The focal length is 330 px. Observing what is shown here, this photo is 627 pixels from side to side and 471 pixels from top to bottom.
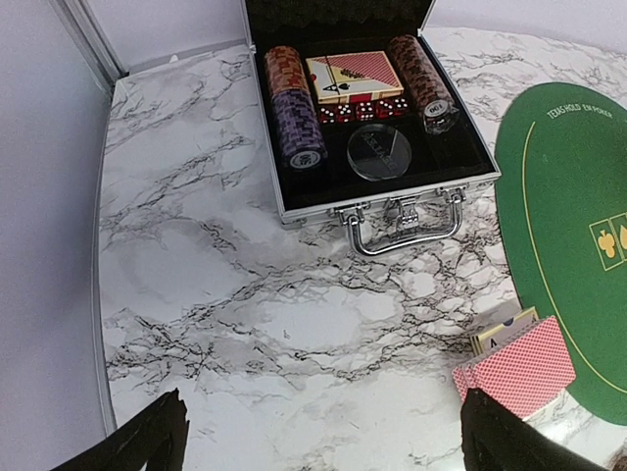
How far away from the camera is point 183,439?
0.295 feet

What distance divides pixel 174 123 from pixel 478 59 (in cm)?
39.7

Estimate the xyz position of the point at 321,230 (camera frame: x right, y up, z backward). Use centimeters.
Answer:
(0.2, 1.0, -28.7)

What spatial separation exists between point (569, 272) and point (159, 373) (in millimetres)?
404

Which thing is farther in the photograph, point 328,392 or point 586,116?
point 586,116

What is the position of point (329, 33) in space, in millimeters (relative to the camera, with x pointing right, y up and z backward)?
(11, 228, -314)

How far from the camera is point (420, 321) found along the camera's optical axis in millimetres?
262

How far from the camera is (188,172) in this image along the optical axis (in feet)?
1.000

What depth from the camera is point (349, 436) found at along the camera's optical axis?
0.762 ft

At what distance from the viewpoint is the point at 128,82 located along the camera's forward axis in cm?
34.7

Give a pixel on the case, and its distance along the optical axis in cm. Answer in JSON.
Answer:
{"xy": [392, 196], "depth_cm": 26.3}

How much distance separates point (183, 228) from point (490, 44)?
0.478 m

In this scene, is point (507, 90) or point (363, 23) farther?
point (507, 90)

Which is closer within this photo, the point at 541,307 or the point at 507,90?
the point at 541,307

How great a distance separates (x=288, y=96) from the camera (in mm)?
280

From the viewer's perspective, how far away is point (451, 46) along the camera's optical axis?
374 millimetres

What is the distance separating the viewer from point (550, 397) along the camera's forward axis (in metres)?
0.205

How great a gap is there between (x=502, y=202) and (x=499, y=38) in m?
0.303
